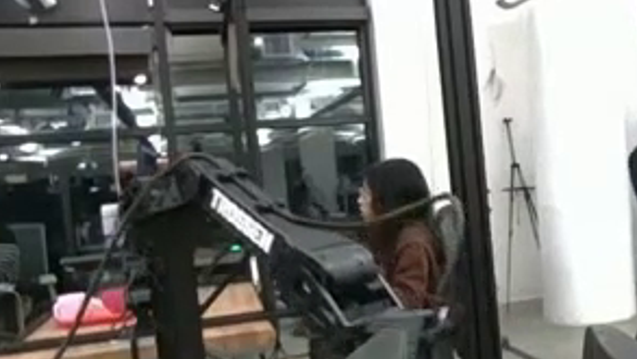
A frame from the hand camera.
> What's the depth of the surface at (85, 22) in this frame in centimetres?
412 centimeters
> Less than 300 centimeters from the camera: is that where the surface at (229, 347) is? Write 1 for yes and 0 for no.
1
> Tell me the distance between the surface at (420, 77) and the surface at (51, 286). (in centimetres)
231 centimeters
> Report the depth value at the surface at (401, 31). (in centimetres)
431 centimeters
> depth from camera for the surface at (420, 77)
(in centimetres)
428 centimeters
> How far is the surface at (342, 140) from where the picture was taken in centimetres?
451 centimeters
